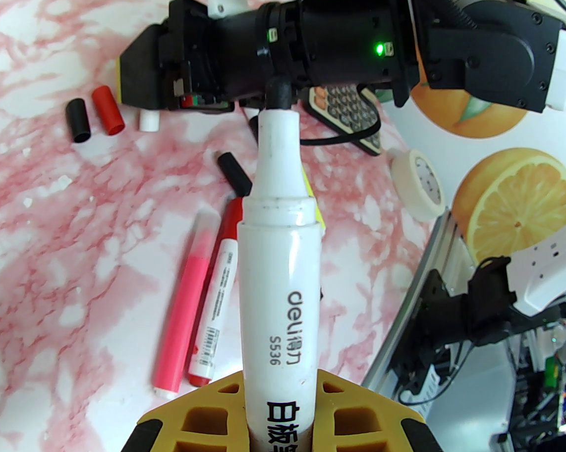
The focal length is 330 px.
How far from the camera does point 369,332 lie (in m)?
0.328

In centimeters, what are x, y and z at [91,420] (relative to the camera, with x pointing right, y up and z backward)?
(-11.0, -11.4, -14.2)

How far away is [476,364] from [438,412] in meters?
0.196

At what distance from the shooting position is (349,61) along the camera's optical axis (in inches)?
6.01

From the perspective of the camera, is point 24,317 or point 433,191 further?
point 433,191

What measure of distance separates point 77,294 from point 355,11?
218 millimetres

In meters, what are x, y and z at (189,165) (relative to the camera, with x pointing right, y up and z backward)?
(-0.073, 0.047, -0.254)

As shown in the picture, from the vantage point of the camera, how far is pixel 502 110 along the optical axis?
1.565 ft

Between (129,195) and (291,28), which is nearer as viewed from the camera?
(291,28)

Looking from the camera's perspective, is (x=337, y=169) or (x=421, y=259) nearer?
(x=337, y=169)

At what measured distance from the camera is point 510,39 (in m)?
0.101

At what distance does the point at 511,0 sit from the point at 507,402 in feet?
2.881

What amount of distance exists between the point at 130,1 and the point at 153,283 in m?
0.296

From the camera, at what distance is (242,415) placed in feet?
0.225

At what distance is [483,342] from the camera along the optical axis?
0.316m

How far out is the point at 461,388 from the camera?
435 millimetres

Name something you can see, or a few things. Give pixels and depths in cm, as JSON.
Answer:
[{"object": "red cap", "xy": [108, 110], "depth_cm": 20.4}, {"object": "black cap", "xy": [78, 120], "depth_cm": 18.7}, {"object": "remote", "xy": [348, 111], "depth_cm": 42.5}, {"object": "white pen", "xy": [278, 270], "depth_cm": 5.4}, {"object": "white cap", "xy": [148, 121], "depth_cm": 22.7}]

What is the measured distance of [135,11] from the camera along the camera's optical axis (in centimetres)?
26.5
